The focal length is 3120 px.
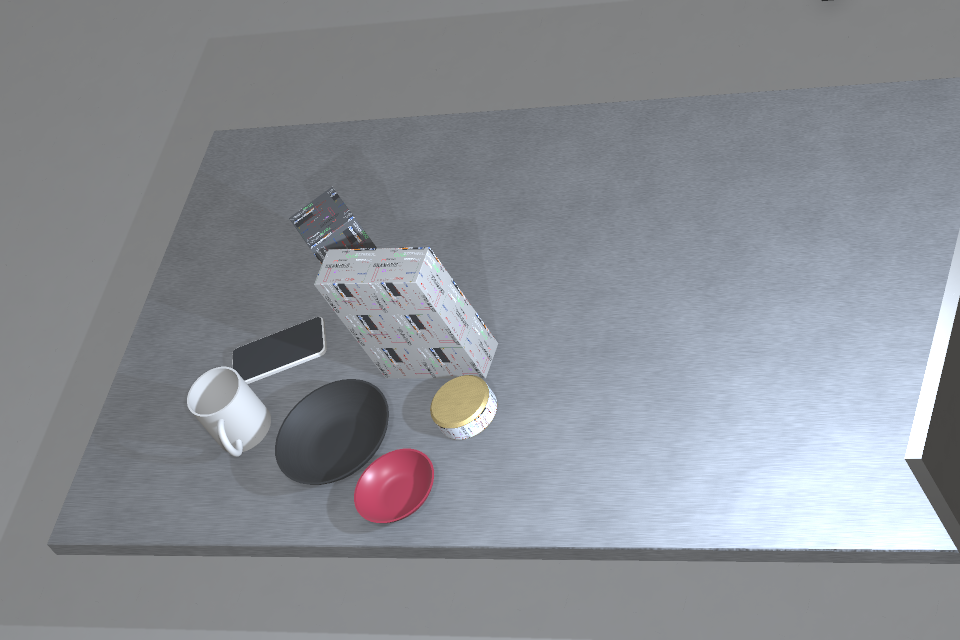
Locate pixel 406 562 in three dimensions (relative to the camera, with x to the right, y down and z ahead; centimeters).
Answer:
(-11.5, 37.9, 487.3)

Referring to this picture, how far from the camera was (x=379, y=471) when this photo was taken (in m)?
4.095

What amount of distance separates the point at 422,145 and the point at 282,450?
0.545m

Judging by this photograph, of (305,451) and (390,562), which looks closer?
(305,451)

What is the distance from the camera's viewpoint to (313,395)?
4207 millimetres

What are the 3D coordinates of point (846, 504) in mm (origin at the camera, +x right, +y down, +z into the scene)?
(441, 222, 3753)

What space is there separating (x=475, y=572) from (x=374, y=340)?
2.511 ft

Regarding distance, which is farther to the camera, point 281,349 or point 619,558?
point 281,349

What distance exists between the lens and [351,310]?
13.424 feet

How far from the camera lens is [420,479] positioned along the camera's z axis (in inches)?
160.24

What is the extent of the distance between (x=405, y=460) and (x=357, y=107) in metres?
1.595

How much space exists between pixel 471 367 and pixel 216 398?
0.384m

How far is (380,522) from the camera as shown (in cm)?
402.5

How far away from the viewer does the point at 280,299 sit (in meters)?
4.399

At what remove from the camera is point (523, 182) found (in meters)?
4.330

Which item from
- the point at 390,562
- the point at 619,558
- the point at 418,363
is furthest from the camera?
the point at 390,562

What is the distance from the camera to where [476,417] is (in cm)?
405.7
